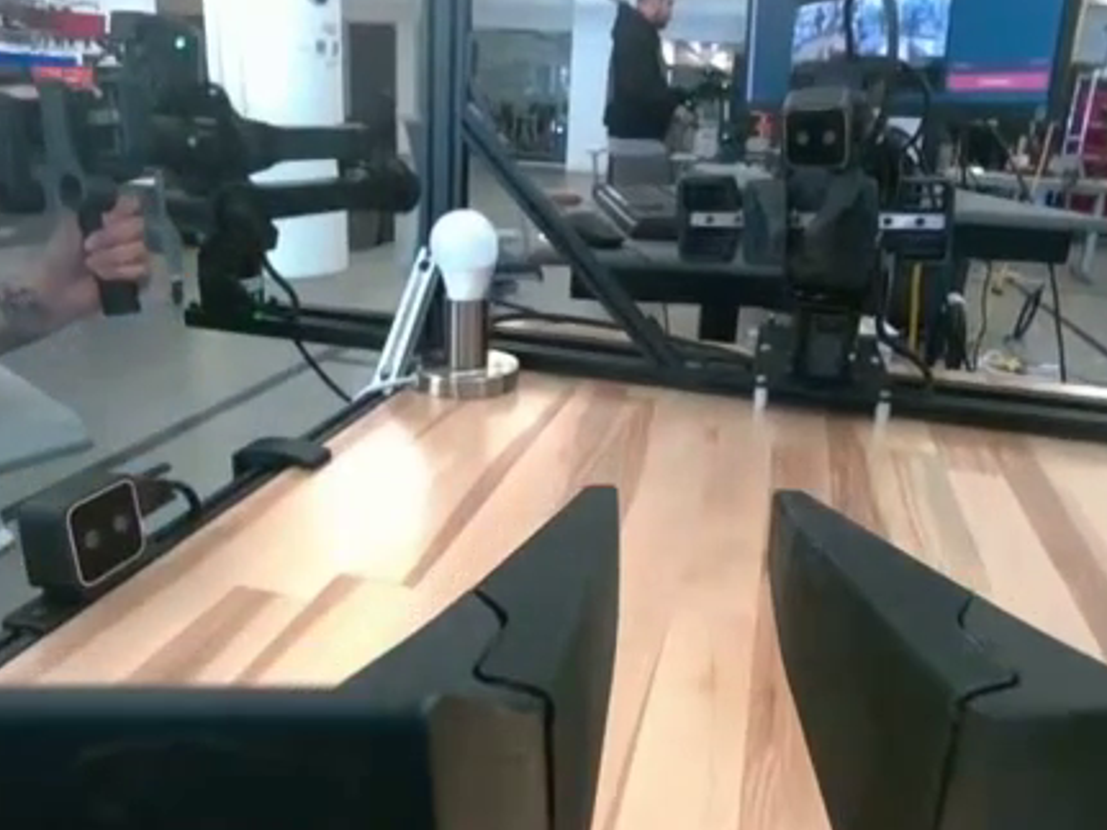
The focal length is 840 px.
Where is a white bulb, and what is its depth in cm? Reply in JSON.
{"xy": [466, 235], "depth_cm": 71.6}
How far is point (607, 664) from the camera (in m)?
0.090
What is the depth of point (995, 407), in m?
0.769
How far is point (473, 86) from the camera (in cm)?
76.2
